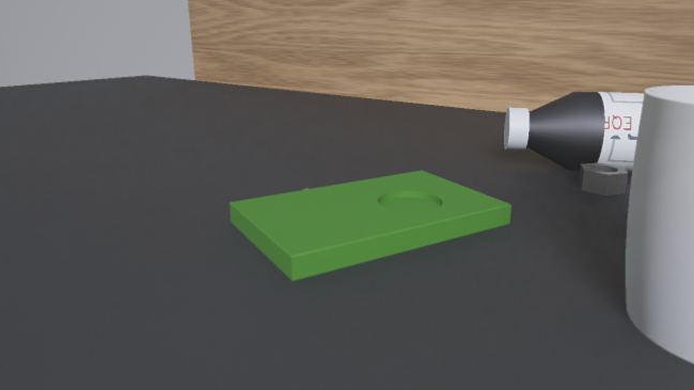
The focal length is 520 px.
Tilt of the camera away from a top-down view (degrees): 72°
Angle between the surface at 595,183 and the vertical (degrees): 0°
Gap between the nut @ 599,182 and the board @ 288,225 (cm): 8.2 cm
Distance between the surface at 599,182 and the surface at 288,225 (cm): 19.6 cm
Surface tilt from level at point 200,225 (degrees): 0°
